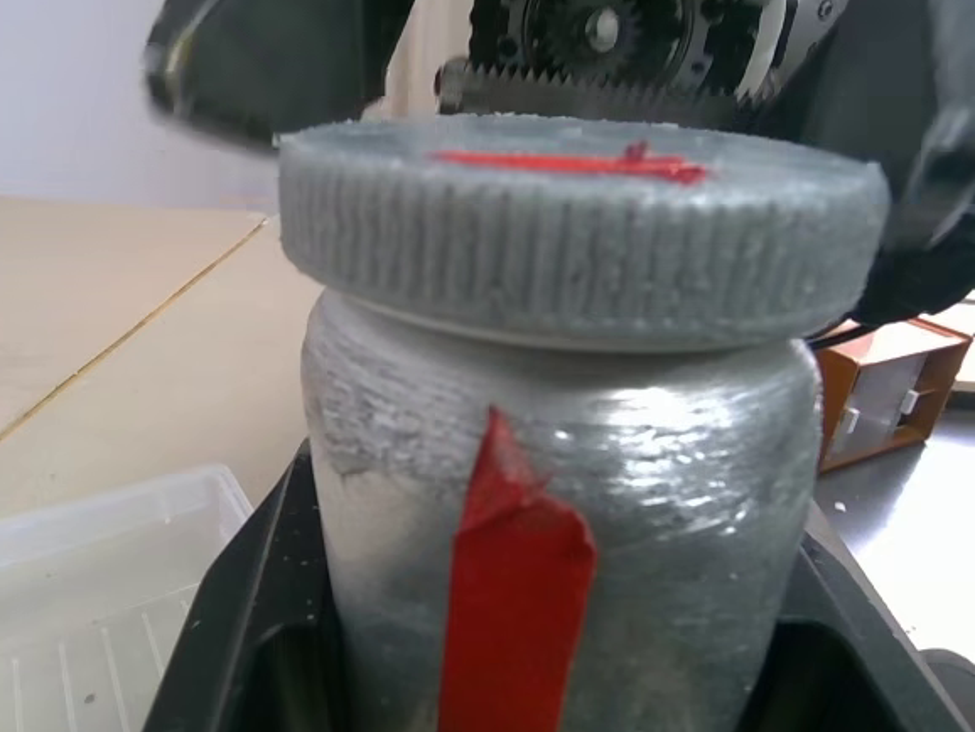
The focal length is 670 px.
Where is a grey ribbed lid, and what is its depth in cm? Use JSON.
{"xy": [781, 231], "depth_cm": 5.0}
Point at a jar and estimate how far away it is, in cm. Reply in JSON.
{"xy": [680, 469], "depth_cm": 5.4}
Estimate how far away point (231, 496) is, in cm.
24.2
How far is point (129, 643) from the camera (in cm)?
21.6
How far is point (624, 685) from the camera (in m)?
0.056
